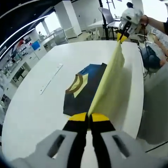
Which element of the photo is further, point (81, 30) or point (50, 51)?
point (81, 30)

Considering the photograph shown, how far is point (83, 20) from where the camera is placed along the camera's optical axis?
3544 mm

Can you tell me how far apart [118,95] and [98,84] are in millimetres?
113

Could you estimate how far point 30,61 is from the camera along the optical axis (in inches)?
70.32

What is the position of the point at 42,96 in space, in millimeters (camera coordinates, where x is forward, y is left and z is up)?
(442, 285, -87)

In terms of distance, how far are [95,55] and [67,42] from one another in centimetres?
222.5

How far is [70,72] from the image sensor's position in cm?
49.1

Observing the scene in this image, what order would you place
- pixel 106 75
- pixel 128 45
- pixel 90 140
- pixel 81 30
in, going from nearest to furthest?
pixel 106 75, pixel 90 140, pixel 128 45, pixel 81 30

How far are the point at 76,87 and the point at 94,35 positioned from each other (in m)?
3.285

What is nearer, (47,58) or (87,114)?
(87,114)

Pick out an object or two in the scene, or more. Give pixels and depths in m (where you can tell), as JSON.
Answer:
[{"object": "white table", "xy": [35, 115], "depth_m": 0.363}, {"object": "thin pale strip", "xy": [51, 78], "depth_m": 0.528}, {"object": "grey mesh chair", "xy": [163, 105]}, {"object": "yellow garment", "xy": [109, 84], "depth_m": 0.157}]

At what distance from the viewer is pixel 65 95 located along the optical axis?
1.267 ft

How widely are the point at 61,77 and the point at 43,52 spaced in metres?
2.262

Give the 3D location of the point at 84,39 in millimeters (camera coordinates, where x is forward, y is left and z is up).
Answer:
(3004, 16, 2073)

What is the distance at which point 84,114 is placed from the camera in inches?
4.38

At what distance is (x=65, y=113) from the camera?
0.320m

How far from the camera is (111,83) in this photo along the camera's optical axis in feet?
0.523

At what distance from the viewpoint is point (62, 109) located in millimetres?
345
